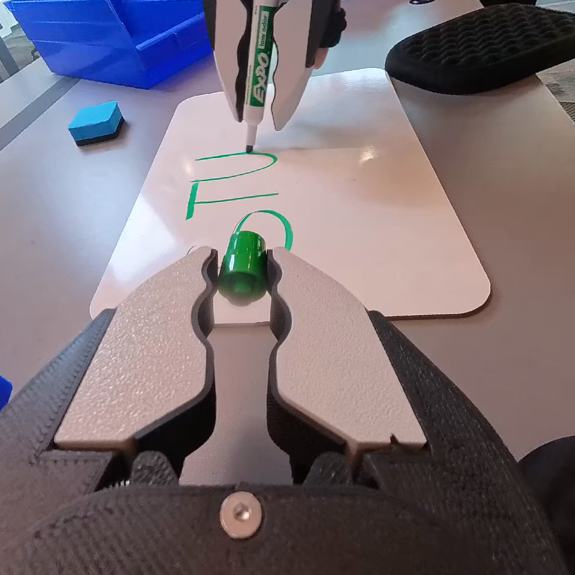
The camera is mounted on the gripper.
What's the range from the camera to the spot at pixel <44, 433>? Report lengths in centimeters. Approx. 6.0 centimeters.
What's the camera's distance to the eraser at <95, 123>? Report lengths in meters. Approx. 0.341 meters.
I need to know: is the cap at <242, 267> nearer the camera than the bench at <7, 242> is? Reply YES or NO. YES.
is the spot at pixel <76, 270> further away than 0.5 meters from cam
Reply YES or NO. NO.
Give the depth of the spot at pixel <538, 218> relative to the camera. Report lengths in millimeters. Approx. 227 millimeters.
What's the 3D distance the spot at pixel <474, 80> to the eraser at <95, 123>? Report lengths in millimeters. Approx. 365 millimeters.
